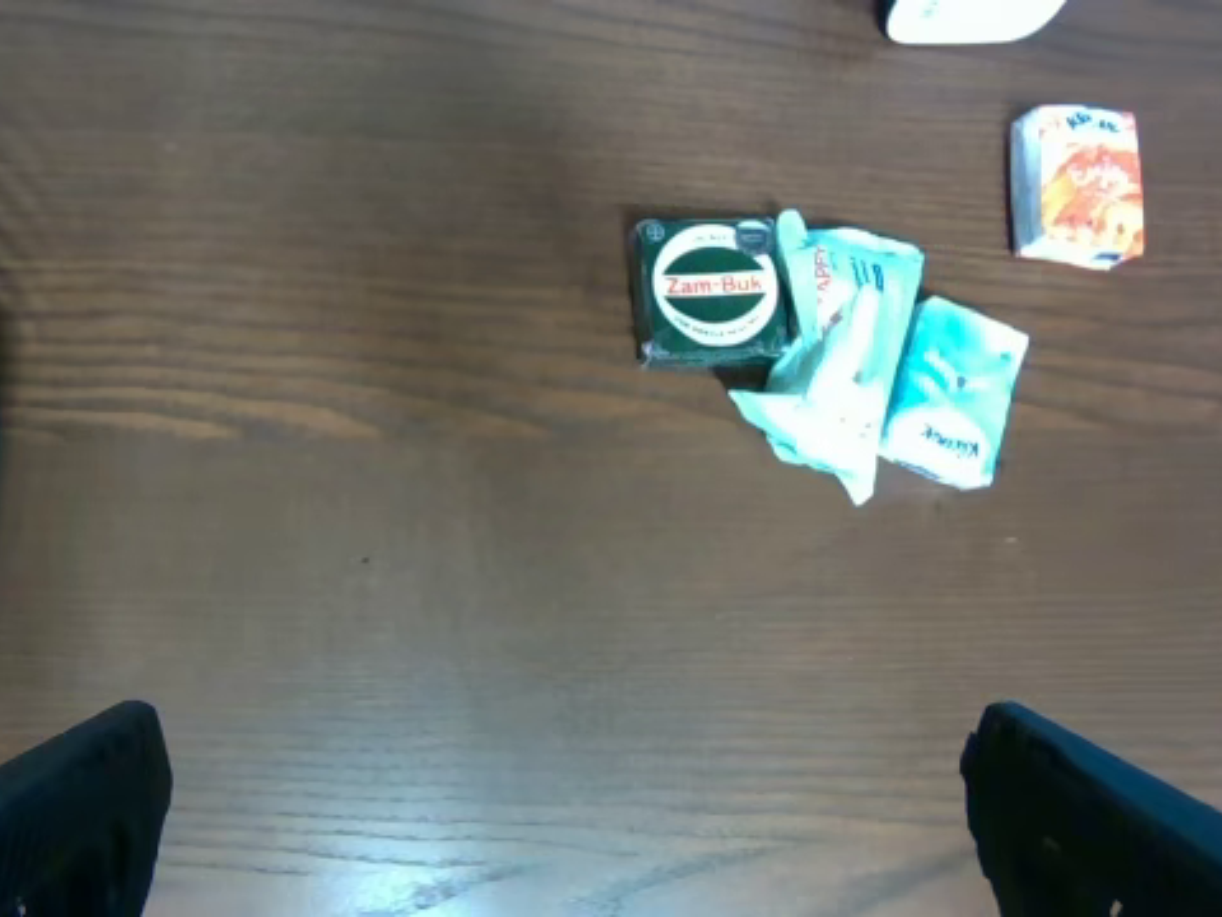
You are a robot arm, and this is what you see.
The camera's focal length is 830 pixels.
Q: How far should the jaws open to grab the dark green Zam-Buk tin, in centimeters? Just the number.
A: 6.4
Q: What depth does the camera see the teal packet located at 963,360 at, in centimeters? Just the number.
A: 36.3
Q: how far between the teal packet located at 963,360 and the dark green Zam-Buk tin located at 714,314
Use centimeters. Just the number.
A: 11.3
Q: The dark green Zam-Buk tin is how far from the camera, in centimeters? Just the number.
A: 36.0
